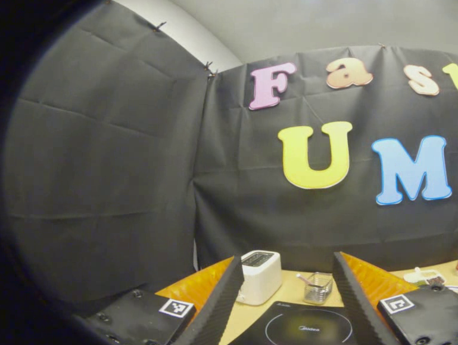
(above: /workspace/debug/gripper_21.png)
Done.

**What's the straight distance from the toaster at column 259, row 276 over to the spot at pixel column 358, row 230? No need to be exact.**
around 0.48m

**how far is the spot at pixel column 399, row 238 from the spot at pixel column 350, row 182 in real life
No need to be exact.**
around 0.37m

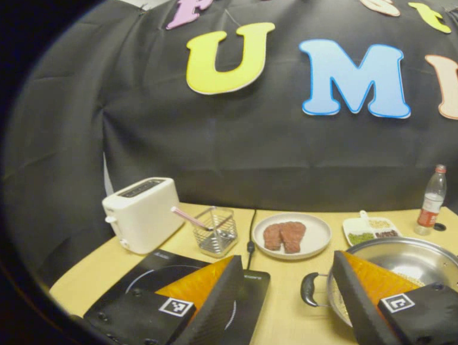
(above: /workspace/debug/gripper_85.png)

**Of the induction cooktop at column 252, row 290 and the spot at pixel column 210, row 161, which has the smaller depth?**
the induction cooktop at column 252, row 290

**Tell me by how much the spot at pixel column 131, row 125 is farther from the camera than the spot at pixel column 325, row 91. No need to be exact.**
around 0.30m

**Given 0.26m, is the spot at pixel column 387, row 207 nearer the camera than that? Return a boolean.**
false

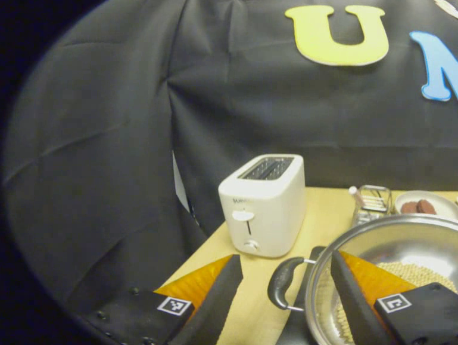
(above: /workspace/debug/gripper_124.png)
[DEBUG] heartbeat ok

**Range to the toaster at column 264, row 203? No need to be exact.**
around 0.28m

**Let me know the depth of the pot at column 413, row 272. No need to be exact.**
around 0.14m

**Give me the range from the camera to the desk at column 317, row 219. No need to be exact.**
around 0.43m

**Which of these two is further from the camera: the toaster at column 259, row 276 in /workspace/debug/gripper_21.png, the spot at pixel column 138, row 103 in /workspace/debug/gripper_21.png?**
the spot at pixel column 138, row 103 in /workspace/debug/gripper_21.png

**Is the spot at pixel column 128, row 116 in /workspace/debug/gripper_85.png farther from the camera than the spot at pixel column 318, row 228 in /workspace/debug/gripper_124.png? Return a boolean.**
true

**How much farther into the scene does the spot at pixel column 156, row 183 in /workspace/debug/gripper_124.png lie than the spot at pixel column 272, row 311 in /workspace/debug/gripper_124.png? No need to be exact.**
around 0.50m

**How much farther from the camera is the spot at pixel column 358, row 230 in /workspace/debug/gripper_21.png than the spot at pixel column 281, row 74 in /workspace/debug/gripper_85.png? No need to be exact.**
0.09m

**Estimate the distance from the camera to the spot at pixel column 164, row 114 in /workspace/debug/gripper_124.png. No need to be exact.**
around 0.72m

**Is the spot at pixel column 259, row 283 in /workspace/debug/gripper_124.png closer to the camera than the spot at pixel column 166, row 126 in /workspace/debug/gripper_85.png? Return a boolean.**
true

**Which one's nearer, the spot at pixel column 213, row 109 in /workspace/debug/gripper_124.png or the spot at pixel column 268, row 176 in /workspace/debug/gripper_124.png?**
the spot at pixel column 268, row 176 in /workspace/debug/gripper_124.png

